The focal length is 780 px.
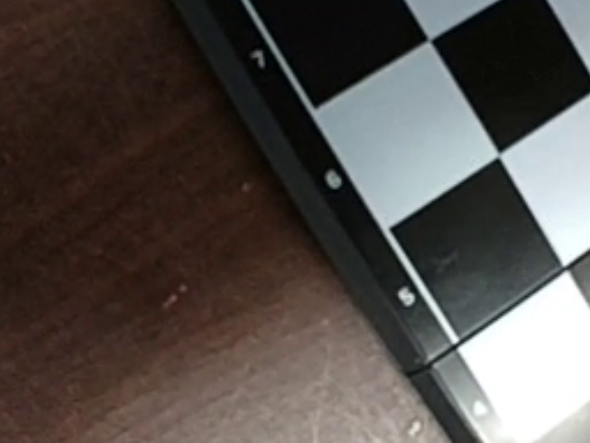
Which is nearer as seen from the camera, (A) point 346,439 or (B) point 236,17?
(B) point 236,17

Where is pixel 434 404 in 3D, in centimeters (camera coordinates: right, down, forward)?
(3.2, 4.4, 18.0)

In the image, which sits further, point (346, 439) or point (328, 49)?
point (346, 439)

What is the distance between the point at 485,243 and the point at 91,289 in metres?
0.096

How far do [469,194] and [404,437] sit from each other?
0.216ft

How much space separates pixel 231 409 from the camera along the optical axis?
0.192m

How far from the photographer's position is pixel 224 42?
0.172 meters

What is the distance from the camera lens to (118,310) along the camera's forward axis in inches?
7.42

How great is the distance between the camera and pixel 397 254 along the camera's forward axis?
0.177m

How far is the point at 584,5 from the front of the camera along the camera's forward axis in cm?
17.7

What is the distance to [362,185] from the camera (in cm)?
17.5

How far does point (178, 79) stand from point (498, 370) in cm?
10.4

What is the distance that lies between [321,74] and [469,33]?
1.44 inches

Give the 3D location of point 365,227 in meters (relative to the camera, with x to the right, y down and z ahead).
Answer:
(0.016, 0.001, 0.176)

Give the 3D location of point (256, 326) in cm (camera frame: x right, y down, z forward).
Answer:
(-1.0, 2.6, 19.1)

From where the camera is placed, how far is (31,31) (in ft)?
0.603

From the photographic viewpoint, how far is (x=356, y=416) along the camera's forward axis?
194 mm

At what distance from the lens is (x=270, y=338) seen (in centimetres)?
19.2

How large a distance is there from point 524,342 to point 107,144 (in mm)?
112

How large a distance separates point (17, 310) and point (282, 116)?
0.082 meters
